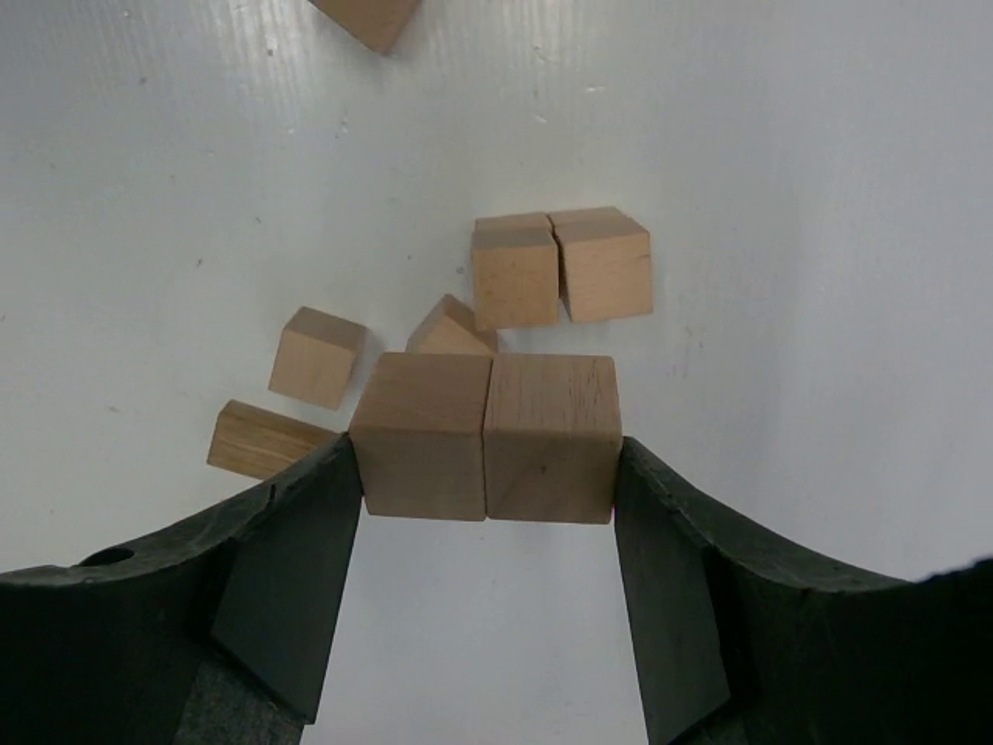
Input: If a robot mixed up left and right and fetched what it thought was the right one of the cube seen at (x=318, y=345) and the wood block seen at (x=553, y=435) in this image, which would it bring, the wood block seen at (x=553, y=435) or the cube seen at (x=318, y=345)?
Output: The cube.
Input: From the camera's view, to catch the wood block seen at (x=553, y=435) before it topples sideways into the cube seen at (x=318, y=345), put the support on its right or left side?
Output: Left.
